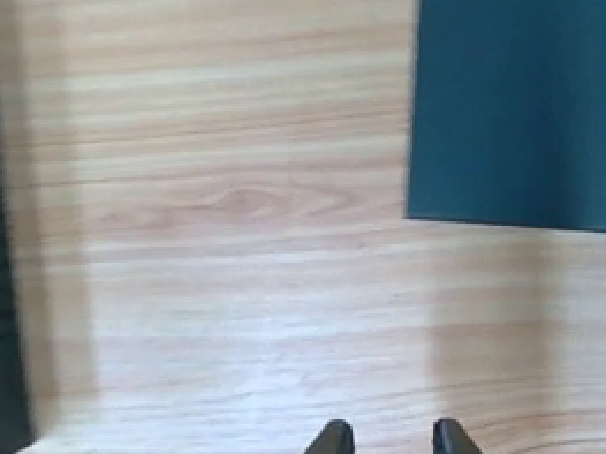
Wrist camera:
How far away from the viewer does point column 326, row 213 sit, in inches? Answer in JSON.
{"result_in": 7.2}
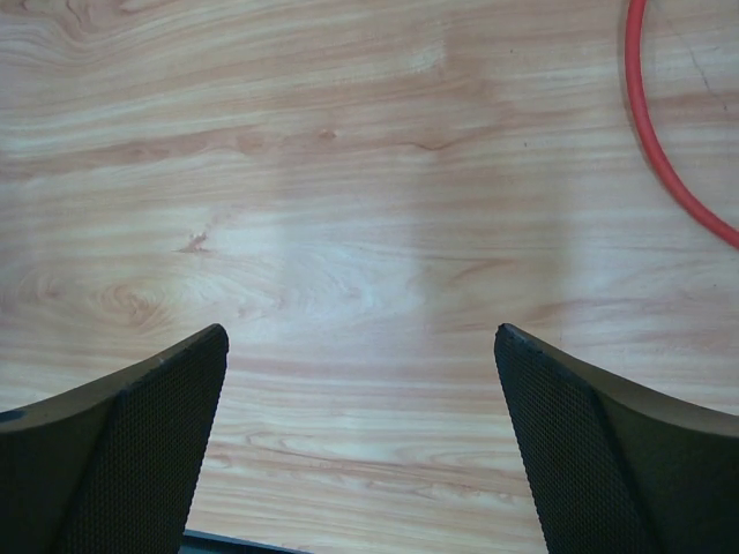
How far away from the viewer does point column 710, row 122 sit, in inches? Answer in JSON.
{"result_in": 7.7}
